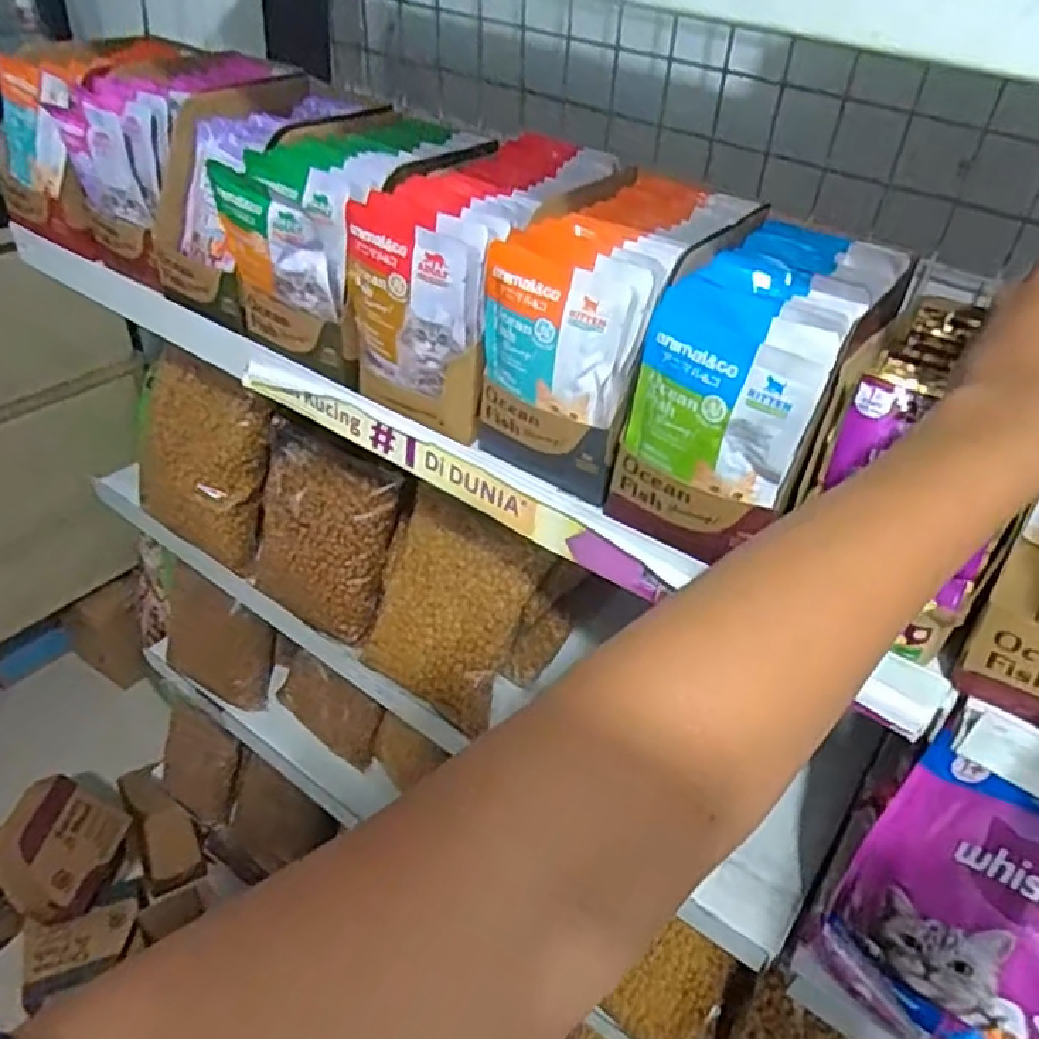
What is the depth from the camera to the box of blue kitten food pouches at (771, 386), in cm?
49.4
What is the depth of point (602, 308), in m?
0.488
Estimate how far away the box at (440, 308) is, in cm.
58.7
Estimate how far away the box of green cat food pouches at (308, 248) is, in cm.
61.4
